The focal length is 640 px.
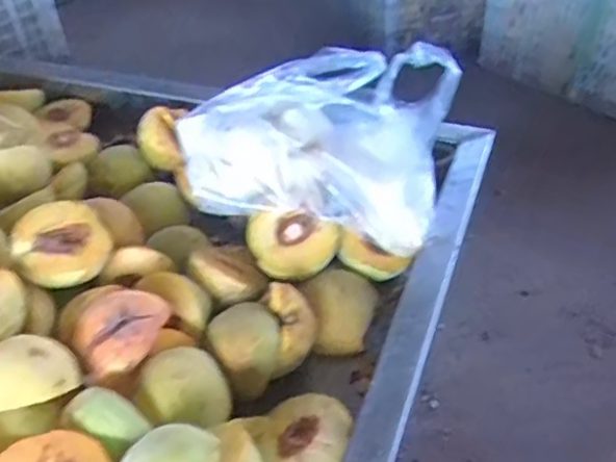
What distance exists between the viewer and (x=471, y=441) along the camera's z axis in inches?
31.57

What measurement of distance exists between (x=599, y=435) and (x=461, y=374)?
183 mm

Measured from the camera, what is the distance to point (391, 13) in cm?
135.8

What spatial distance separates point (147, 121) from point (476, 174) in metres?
0.31

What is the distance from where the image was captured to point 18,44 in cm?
161.7

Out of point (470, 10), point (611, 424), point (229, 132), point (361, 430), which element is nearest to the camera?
point (361, 430)

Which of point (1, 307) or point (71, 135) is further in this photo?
point (71, 135)

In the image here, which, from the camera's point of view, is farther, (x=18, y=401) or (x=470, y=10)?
(x=470, y=10)

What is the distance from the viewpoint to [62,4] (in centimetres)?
220.0

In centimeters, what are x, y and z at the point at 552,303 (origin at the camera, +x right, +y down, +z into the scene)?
(33.3, 9.9, 87.0)

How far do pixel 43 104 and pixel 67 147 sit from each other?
0.369 ft

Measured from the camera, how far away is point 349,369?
1.502ft

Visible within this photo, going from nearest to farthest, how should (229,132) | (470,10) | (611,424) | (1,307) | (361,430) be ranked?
1. (361,430)
2. (1,307)
3. (229,132)
4. (611,424)
5. (470,10)

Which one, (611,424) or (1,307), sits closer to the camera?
(1,307)

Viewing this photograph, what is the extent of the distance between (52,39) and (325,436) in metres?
1.57

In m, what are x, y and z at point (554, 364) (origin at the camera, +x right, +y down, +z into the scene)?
(0.326, 0.177, 0.844)

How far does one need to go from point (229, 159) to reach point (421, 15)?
1058mm

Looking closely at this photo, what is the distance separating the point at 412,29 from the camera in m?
1.31

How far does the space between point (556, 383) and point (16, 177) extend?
0.69 m

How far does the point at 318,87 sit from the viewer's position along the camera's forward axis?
48.5 centimetres

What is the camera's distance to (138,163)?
599 millimetres

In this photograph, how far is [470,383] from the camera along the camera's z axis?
2.761 ft

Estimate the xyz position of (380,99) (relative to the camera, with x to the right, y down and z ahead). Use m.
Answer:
(0.055, -0.100, 0.483)
